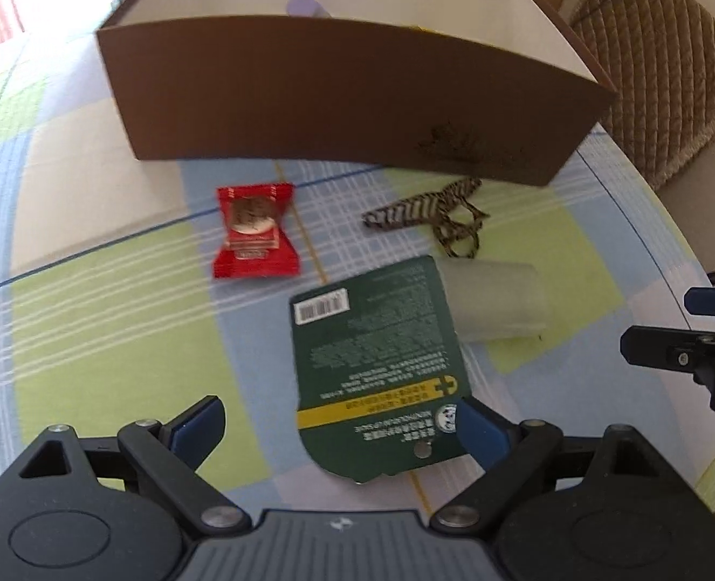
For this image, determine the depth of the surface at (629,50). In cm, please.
About 59.0cm.

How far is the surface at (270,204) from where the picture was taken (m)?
Roughly 0.242m.

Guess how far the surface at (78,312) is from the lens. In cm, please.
Approximately 21.3cm.

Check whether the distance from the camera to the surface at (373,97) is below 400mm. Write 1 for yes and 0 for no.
1

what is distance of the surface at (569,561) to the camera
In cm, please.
Its depth is about 4.3cm.

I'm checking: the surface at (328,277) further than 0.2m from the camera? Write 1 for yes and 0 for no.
1

